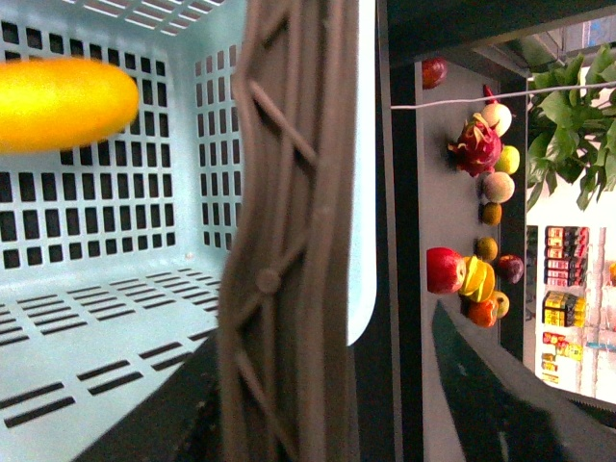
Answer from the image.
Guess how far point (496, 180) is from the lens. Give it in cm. around 101.5 centimeters
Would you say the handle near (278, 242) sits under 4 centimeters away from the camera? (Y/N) N
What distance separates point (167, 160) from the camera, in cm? around 35.3 centimeters
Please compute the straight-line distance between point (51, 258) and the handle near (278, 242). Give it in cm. around 29.2 centimeters
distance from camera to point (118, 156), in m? around 0.320 meters
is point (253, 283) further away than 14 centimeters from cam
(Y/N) N
